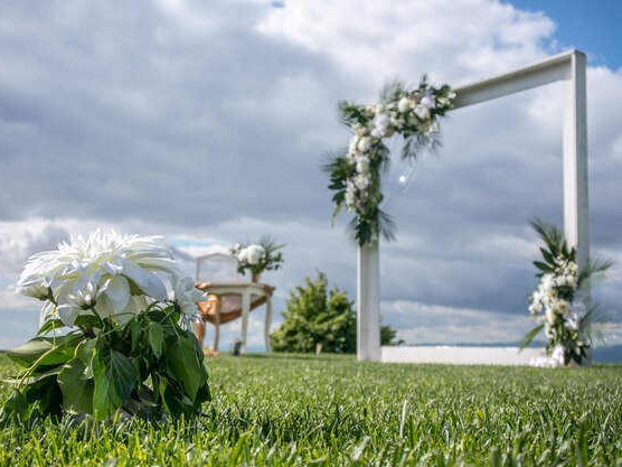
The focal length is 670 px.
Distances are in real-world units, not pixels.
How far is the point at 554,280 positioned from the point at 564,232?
1.71 feet

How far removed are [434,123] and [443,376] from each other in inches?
174

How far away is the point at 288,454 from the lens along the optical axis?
51.4 inches

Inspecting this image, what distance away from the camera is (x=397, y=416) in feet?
6.22

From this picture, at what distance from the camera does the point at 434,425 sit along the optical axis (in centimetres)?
167

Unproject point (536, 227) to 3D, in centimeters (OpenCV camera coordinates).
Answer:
(232, -6, 685)

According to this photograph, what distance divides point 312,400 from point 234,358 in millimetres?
4124

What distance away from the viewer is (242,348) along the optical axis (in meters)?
8.09

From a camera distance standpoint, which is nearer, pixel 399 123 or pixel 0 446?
pixel 0 446

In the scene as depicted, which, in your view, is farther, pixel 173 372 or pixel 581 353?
pixel 581 353

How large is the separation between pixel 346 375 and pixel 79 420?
100 inches

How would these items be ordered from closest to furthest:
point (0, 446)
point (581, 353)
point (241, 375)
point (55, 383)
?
point (0, 446)
point (55, 383)
point (241, 375)
point (581, 353)

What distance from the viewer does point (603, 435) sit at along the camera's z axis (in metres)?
1.56

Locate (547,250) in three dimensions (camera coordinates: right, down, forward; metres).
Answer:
(2.40, 0.17, 6.75)

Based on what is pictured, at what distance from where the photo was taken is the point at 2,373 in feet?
11.1

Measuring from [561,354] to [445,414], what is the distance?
16.9 feet

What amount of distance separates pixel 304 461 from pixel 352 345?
34.6ft

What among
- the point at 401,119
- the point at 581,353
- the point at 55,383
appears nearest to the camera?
the point at 55,383

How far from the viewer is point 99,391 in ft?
4.74

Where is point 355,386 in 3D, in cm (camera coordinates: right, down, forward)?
(20, 71, 308)

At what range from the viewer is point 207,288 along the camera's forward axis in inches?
324

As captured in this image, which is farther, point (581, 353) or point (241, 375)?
point (581, 353)

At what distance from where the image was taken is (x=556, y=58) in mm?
6857
